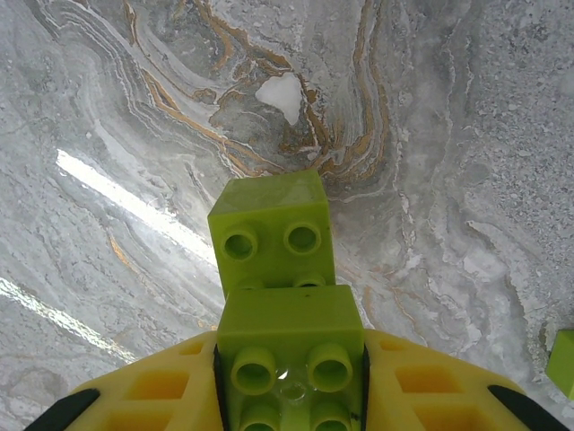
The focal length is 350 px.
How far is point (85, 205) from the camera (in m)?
0.169
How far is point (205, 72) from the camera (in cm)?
14.9
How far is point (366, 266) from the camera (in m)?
0.181
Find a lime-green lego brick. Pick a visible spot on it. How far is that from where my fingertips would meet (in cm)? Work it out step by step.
Where the fingertips would meet: pixel (292, 348), depth ≈ 9.3 cm
Lime-green lego brick: pixel (560, 364), depth ≈ 19.5 cm
Forward = object depth − fingertip depth = 19.5 − 9.3 = 10.2 cm
Right of the fingertips ≈ 15.2 cm
Down from the fingertips ≈ 4.8 cm
Distance = √(forward² + right² + down²) = √(10.2² + 15.2² + 4.8²) = 18.9 cm
